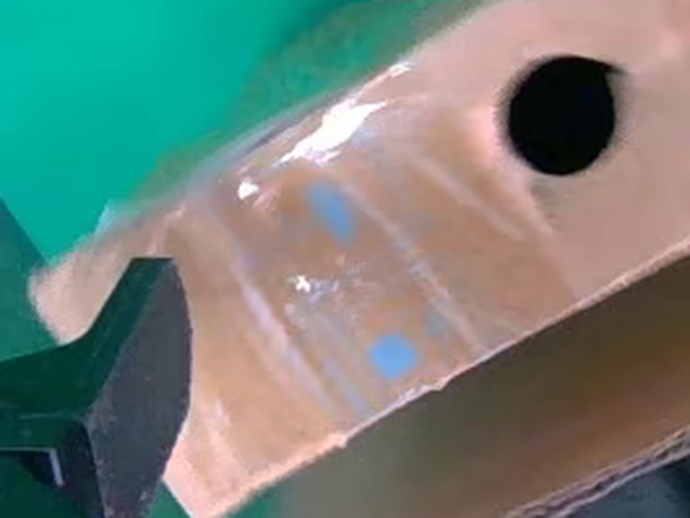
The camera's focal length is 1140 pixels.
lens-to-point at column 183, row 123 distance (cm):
43
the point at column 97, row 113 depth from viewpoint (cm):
43
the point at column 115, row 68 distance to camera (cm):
42
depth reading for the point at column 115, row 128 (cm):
43
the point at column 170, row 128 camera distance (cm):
43
